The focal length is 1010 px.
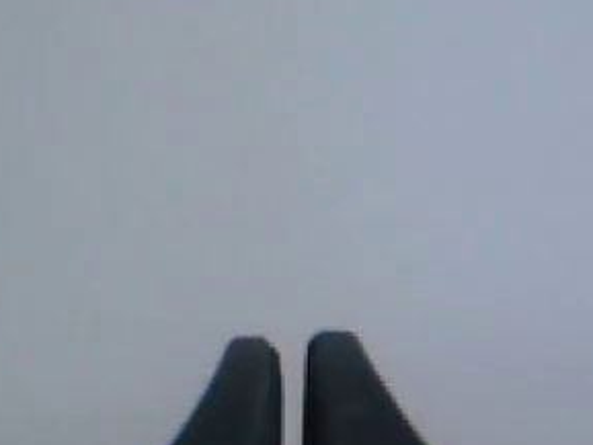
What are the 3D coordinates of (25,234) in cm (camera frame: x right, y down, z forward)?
(-17.5, 0.8, 65.8)

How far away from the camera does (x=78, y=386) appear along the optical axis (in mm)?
687

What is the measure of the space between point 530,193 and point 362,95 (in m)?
0.121

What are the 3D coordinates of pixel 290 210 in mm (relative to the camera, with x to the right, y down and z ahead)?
(-4, -8, 641)

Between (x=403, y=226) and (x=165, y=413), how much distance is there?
204 millimetres

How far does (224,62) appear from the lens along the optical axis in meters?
0.616

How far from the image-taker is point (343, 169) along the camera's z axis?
63.1 cm

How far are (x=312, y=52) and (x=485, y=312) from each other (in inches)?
7.86

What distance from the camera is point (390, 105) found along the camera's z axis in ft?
2.026

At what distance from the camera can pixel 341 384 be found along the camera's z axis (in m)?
0.105

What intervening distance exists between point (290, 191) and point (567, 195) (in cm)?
17.1

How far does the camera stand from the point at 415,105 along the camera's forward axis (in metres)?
0.617

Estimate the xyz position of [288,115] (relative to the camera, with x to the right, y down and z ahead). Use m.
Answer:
(-0.005, -0.066, 0.623)

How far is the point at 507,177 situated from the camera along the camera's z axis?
62.6 centimetres

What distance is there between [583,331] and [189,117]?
0.929 ft

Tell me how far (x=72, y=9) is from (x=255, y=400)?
0.549 metres

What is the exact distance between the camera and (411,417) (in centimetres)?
68.1

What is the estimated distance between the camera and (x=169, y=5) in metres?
0.608
